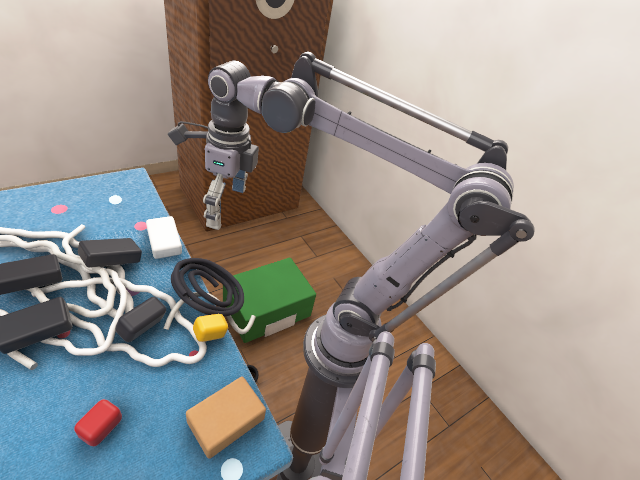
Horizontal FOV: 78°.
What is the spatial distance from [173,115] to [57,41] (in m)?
0.660

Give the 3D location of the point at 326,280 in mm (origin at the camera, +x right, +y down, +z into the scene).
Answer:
(36, 221, 2152)

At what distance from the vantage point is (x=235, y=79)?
54.9cm

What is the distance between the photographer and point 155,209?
3.977ft

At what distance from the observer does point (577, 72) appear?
3.832ft

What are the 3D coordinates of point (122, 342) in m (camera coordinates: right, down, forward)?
(-0.443, 0.230, 0.884)

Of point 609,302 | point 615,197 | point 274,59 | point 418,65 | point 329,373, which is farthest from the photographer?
point 274,59

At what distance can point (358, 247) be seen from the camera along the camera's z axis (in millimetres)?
2371

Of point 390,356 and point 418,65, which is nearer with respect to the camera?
point 390,356

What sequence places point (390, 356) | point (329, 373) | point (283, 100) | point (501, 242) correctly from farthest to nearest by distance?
1. point (329, 373)
2. point (283, 100)
3. point (501, 242)
4. point (390, 356)

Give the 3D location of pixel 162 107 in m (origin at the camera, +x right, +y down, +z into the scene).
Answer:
(-0.924, -0.777, 2.311)

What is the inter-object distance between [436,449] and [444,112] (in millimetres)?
1366

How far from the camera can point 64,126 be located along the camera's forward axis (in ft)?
6.879

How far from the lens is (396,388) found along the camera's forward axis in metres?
0.473

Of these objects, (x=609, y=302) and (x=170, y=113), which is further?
(x=170, y=113)

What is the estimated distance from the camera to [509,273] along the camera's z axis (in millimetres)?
1543

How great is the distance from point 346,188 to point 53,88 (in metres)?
1.587

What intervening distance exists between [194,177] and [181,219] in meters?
0.298

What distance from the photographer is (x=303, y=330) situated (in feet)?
6.220

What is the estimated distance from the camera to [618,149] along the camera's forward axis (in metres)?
1.133

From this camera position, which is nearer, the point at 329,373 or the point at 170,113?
the point at 329,373

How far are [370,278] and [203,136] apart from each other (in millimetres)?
356

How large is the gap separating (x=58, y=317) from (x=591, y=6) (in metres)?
1.564
